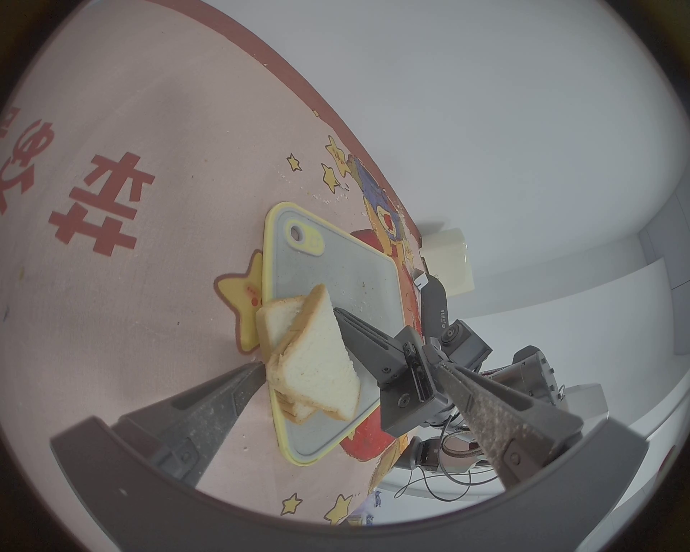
Query: From this vantage point, how far off is the bread at (313, 355)? Give it in cm.
Result: 10.2
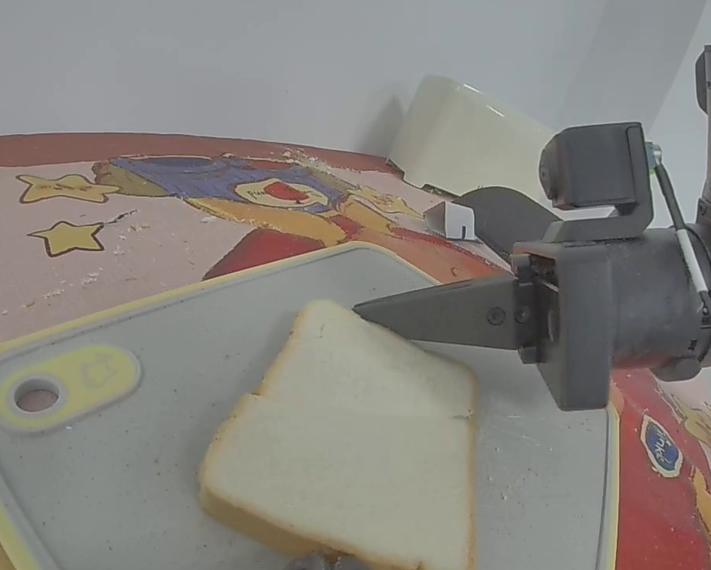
Query: From this vantage point, how far off is the surface at (116, 155)? Give it in cm.
Result: 30.0
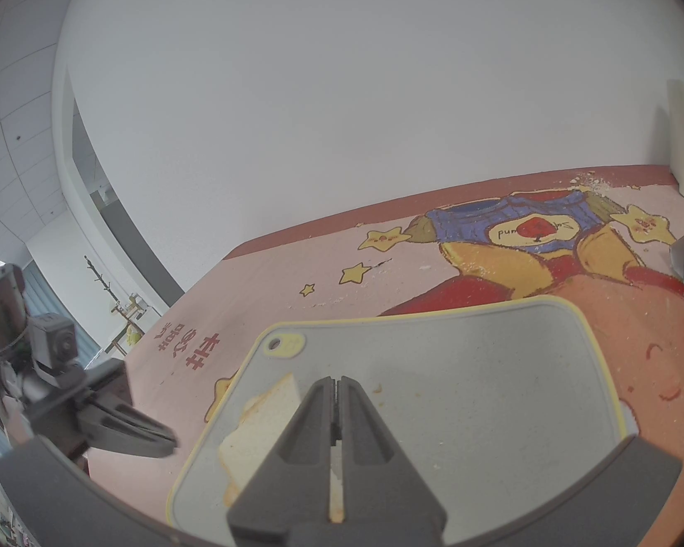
Query: From this vantage point, how far off is the surface at (297, 246)? Give it in cm.
Result: 38.5
